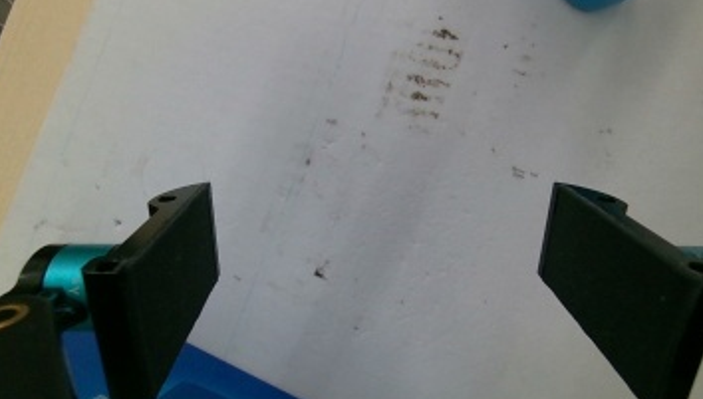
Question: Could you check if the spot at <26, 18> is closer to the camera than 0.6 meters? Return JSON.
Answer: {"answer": true}

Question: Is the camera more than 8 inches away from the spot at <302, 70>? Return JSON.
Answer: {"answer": true}

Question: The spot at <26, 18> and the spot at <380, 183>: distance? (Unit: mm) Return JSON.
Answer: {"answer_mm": 335}

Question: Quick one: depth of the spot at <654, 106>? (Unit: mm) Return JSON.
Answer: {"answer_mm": 270}

